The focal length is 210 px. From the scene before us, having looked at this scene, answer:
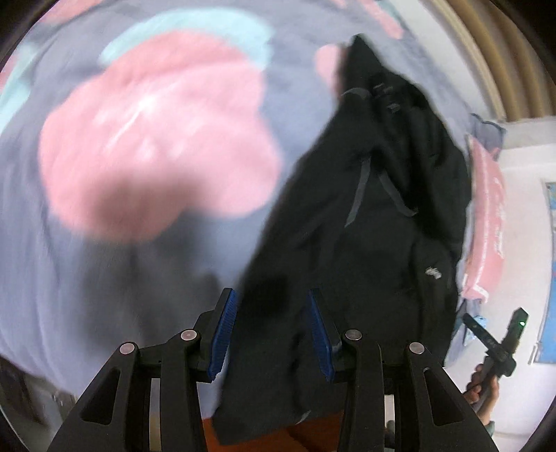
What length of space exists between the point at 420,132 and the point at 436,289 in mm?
300

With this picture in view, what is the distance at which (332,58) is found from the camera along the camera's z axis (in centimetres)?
23.6

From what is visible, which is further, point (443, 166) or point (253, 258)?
point (443, 166)

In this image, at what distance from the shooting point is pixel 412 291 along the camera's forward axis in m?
0.273

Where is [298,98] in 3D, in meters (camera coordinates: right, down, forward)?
(0.026, -0.149, 0.197)

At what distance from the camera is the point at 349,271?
0.694 ft

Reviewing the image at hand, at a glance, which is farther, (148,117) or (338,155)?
(338,155)

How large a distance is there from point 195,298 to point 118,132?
0.484ft

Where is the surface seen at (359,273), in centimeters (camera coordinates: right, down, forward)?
(9.4, 4.0, 21.9)

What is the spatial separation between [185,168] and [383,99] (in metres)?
0.270

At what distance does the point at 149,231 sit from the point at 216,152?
0.080 m

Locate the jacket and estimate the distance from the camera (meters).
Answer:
(365,216), 0.227 meters

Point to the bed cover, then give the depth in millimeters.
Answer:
(156, 139), 135 millimeters

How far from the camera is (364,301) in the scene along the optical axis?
21.9 centimetres

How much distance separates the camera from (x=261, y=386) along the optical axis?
16.4 centimetres

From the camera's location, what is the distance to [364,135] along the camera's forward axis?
225 millimetres

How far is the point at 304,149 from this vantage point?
0.645ft

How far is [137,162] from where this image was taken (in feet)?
0.426

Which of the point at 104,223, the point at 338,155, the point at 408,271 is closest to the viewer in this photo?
the point at 104,223
